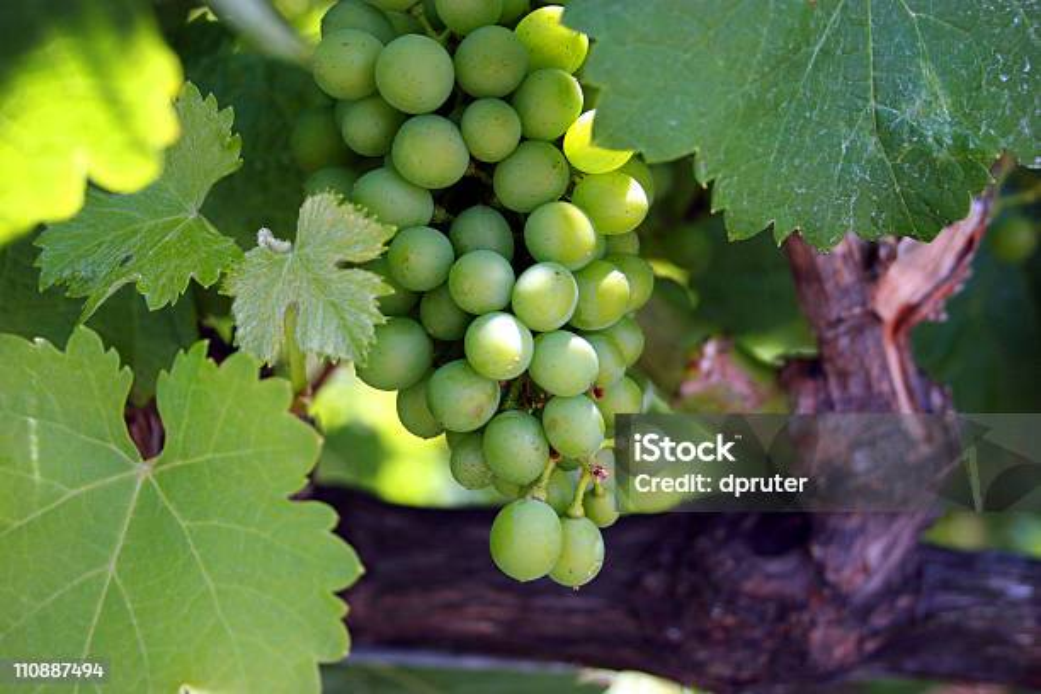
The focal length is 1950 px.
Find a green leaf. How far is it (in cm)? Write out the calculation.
Location: (152, 221)
Edge pixels: (79, 295), (235, 136)
Size in pixels = sqrt((235 - 79)^2 + (295 - 136)^2) = 223 px
True size: about 4.1 cm
Depth = focal length * true size / size in pixels = 1950 * 4.1 / 223 = 35.9 cm
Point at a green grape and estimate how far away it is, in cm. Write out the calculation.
Location: (526, 540)
Edge pixels: (519, 580), (531, 499)
Size in pixels = sqrt((531 - 519)^2 + (580 - 499)^2) = 82 px
True size: about 1.4 cm
Depth = focal length * true size / size in pixels = 1950 * 1.4 / 82 = 33.3 cm
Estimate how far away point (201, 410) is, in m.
0.350
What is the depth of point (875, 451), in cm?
44.8
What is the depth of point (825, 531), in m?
0.446
